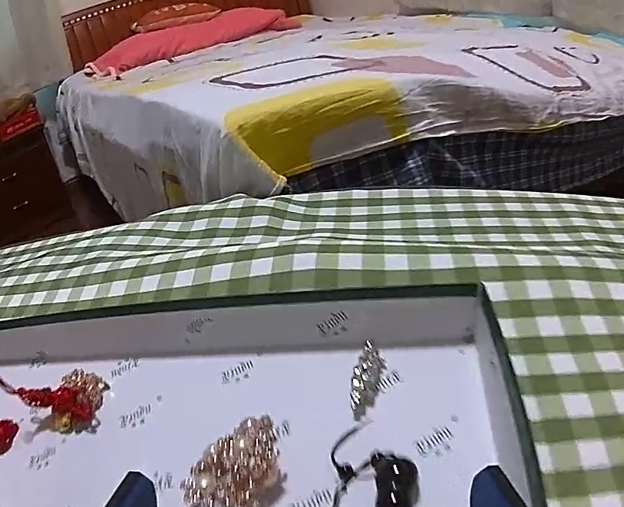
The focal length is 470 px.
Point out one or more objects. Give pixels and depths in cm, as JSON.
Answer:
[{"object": "shallow white box", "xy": [233, 333], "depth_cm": 25.1}, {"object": "crystal brooch", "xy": [368, 379], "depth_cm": 22.1}, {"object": "pearl-and-gold brooch", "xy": [238, 470], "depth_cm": 18.6}]

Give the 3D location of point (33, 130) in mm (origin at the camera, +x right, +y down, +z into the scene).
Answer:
(-1213, -608, 1788)

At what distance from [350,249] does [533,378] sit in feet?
0.477

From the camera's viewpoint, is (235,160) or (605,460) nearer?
(605,460)

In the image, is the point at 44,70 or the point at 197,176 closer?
the point at 197,176

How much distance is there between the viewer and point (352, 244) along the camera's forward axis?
1.046ft

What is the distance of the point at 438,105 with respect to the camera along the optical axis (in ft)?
1.931

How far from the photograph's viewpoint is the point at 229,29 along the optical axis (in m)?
1.956

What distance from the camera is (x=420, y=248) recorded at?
1.016 ft

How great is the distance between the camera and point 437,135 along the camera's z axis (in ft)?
1.925

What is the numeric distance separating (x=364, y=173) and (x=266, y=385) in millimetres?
376

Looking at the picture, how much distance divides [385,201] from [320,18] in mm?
2437

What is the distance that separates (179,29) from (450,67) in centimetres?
163.8

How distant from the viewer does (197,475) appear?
186 millimetres

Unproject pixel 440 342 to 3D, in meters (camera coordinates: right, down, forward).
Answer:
(0.068, 0.045, 0.238)

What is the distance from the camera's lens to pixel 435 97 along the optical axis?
1.916 ft

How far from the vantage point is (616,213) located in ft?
1.276

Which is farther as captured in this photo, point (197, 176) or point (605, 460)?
point (197, 176)
